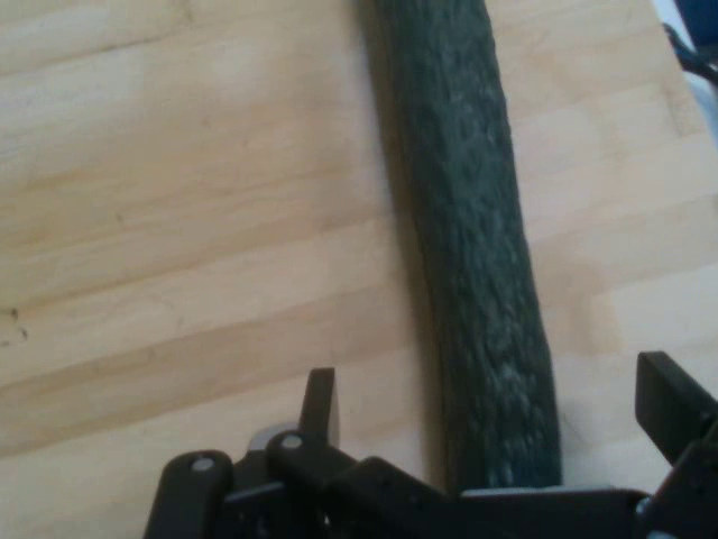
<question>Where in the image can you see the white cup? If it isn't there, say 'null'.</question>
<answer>null</answer>
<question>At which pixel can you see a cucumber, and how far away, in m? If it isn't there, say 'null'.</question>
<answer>(471,224), 0.214 m</answer>
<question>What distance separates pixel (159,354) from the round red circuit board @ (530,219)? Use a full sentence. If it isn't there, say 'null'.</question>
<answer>null</answer>
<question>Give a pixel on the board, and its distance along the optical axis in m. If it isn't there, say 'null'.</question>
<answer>(169,224), 0.245 m</answer>
